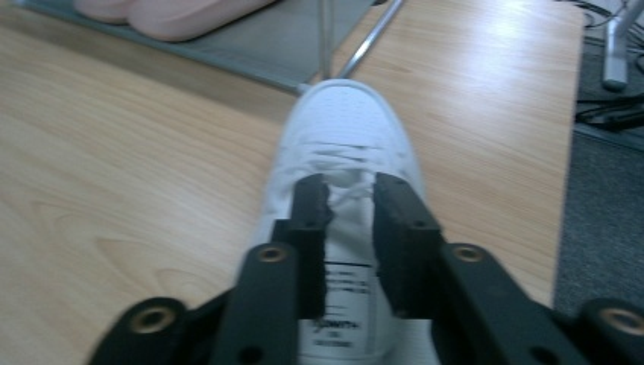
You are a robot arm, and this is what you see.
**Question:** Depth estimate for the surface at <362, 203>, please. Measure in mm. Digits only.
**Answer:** 167

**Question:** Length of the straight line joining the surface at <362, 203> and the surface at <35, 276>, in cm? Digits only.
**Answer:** 23.0

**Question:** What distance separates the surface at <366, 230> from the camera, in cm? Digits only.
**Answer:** 16.3

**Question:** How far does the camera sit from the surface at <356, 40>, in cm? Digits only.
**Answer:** 37.2

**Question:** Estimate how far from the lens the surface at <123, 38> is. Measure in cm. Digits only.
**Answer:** 39.2

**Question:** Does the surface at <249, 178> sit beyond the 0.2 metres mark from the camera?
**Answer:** yes

